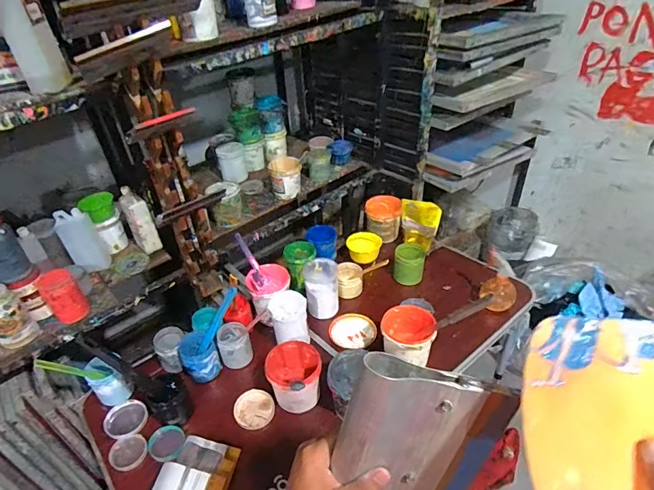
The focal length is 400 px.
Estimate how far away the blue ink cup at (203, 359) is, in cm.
104.7
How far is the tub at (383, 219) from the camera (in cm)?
142.4
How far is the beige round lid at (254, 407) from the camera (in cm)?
97.9
